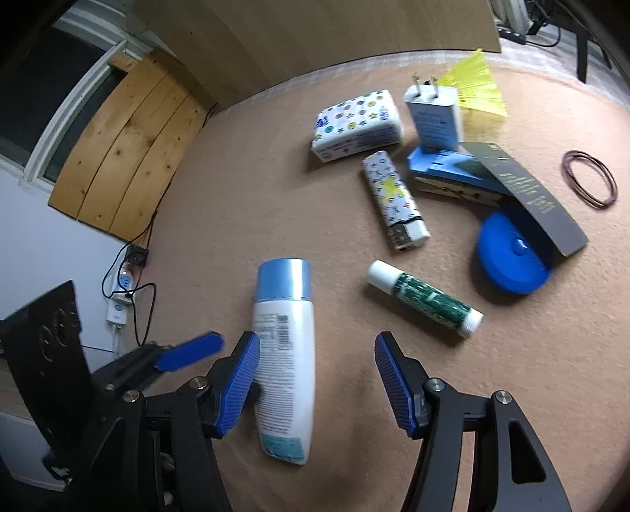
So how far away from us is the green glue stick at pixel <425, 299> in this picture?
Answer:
Somewhere near 122 millimetres.
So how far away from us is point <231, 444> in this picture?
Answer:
Somewhere near 181 millimetres.
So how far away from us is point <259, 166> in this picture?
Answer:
Somewhere near 270 millimetres.
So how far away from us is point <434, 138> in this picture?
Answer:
Somewhere near 144 millimetres.
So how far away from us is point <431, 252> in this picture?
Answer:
Somewhere near 141 millimetres.
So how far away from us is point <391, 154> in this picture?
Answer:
Somewhere near 175 millimetres.
